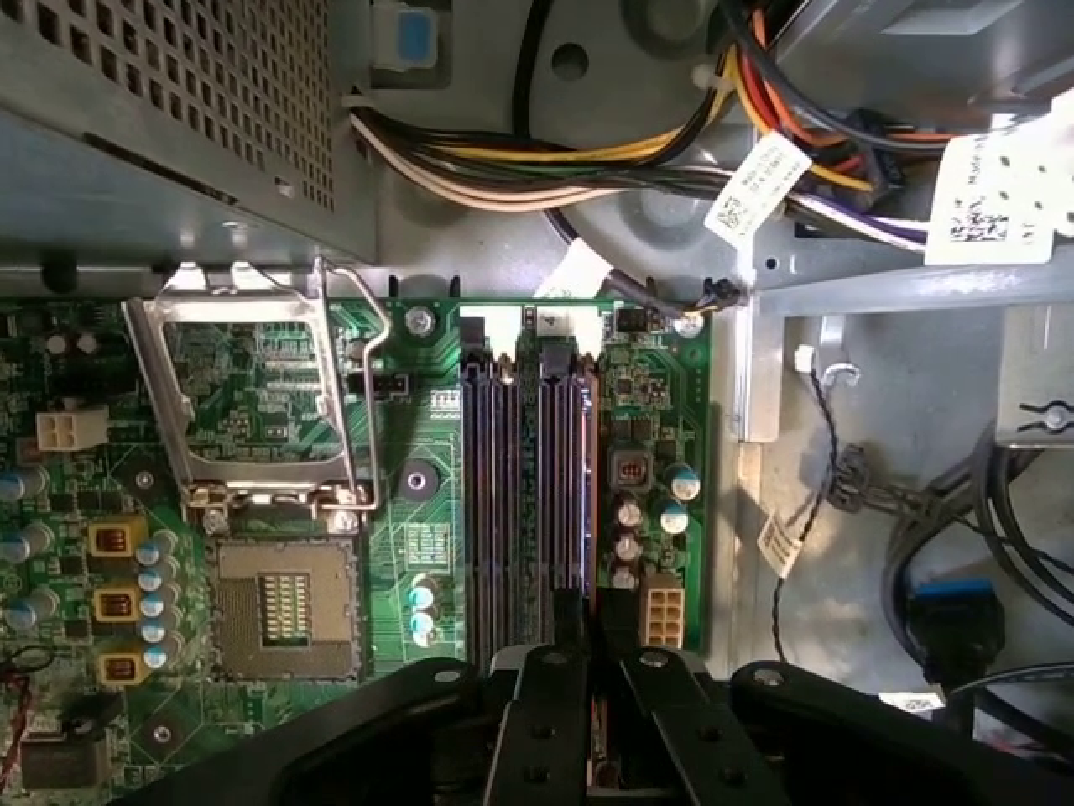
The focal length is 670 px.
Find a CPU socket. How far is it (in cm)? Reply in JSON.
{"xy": [276, 612], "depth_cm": 18.7}
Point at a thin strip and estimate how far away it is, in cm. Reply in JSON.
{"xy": [594, 487], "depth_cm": 17.3}
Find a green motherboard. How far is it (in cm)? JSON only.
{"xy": [420, 487], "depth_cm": 18.3}
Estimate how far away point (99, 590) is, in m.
0.178
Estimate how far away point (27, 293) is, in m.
0.179
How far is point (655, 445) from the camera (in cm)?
18.3
